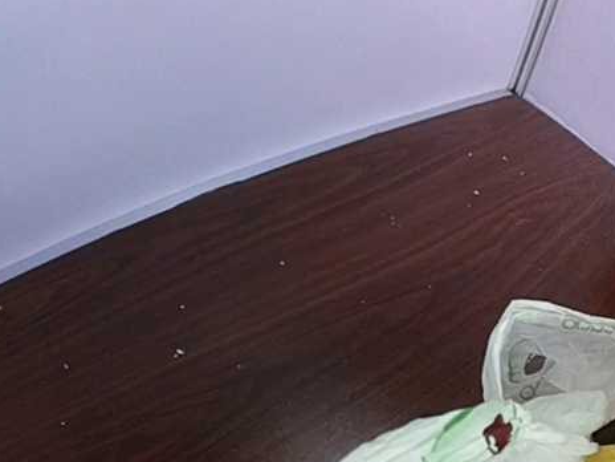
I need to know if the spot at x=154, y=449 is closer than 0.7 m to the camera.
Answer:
Yes.
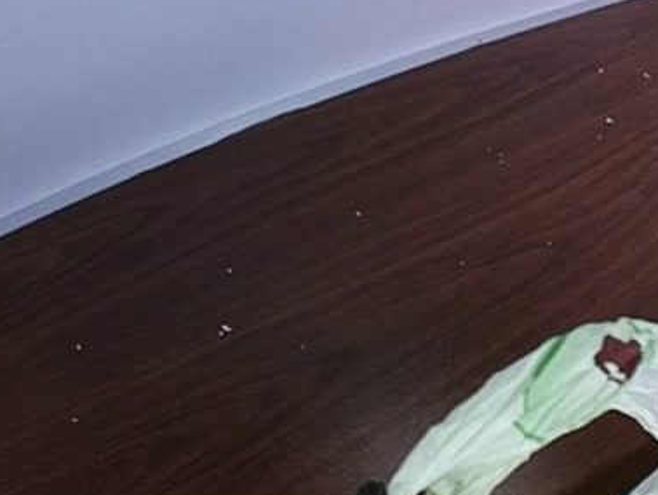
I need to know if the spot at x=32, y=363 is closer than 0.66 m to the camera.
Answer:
Yes.
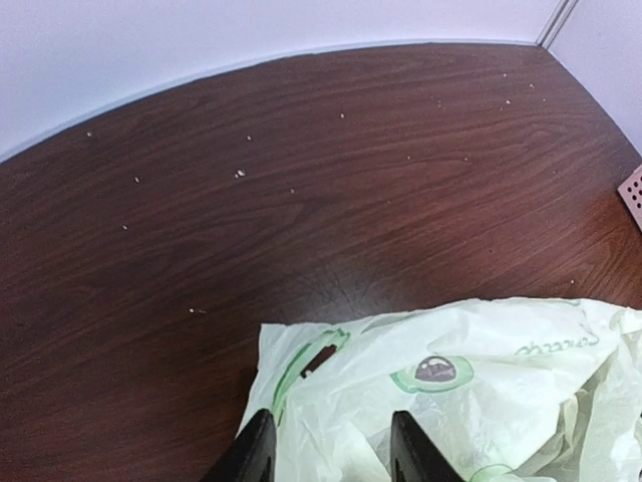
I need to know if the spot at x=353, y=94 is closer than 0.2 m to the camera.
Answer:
No.
